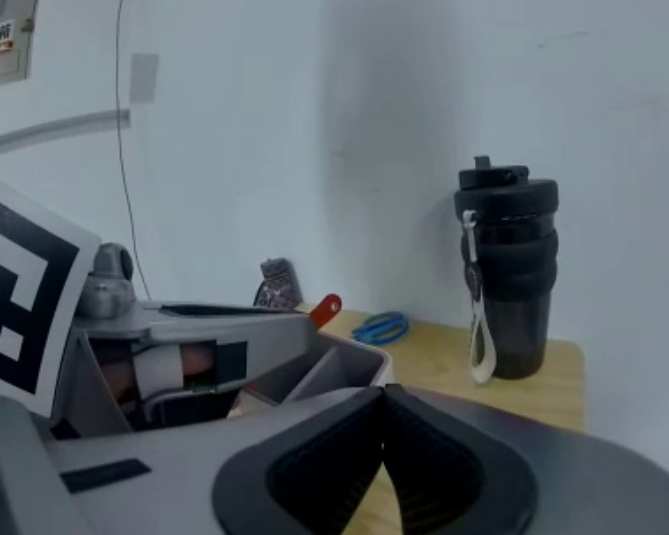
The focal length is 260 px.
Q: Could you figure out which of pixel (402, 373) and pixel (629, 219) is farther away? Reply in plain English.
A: Pixel (402, 373), by depth.
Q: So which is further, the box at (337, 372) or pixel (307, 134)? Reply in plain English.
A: Pixel (307, 134).
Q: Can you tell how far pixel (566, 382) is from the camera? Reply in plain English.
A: Pixel (566, 382) sits about 17.8 centimetres away.
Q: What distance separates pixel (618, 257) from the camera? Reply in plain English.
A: I'd estimate 15.8 centimetres.
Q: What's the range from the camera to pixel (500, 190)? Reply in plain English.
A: 15.9 centimetres.
